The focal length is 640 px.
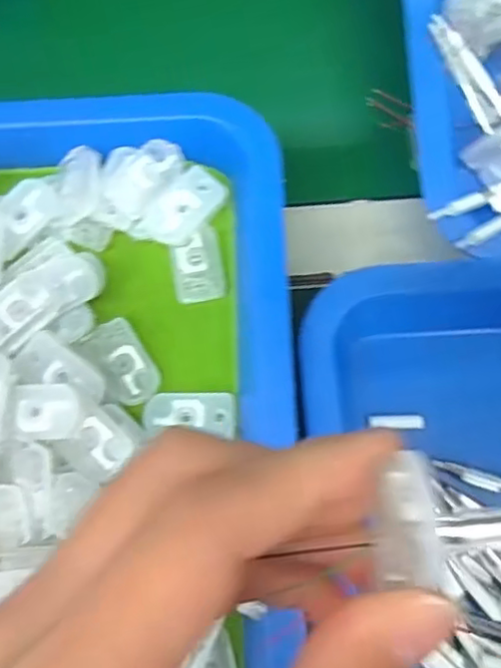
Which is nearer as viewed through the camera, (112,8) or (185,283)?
(185,283)

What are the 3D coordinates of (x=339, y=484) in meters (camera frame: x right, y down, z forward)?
(0.015, 0.026, 0.112)

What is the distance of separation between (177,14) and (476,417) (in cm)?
40.5

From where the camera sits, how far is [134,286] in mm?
287

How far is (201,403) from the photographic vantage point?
0.878 feet

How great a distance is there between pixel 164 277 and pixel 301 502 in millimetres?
192

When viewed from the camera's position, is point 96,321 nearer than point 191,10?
Yes

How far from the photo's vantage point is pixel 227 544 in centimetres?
10.0

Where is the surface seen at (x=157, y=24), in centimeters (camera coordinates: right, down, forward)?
(-7.5, -25.1, 50.5)

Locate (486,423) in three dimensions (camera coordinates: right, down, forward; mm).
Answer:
(100, 38, 280)

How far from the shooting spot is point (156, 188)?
0.912ft

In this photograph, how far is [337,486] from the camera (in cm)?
11.2

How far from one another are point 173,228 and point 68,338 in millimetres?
66

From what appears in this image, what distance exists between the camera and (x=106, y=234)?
0.288 metres

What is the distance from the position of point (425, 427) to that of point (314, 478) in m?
0.184

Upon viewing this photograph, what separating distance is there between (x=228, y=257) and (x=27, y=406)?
106 mm

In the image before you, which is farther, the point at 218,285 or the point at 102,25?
the point at 102,25

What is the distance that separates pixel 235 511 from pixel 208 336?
0.589ft

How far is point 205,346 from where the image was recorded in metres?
0.278

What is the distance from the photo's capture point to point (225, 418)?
0.267 meters

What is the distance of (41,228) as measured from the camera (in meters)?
0.284
